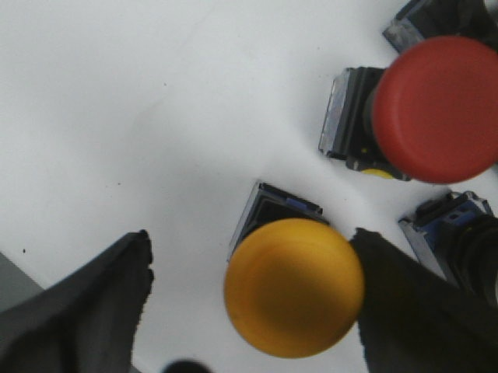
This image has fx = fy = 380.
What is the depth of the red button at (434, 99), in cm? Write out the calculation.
Real size: about 3.8 cm
Opposite edges: (434, 38), (434, 182)
Apparent size = 182 - 38 = 144 px
Depth = focal length * real size / apparent size = 380 * 3.8 / 144 = 10.0 cm
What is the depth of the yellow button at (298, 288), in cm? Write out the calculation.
Real size: about 3.8 cm
Opposite edges: (224, 288), (363, 288)
Apparent size = 363 - 224 = 139 px
Depth = focal length * real size / apparent size = 380 * 3.8 / 139 = 10.4 cm
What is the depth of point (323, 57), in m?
0.173
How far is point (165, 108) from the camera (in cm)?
17.1
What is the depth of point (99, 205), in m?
0.173
